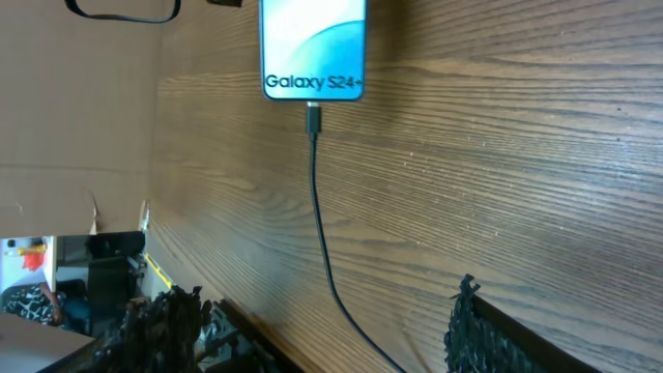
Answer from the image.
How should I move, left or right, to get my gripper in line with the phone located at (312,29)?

left

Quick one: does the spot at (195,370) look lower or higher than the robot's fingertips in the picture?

lower

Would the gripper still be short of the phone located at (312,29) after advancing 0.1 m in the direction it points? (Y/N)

Y

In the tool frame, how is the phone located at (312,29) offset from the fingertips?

left: 0.013 m / up: 0.073 m / forward: 0.195 m

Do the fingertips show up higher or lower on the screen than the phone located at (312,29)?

lower

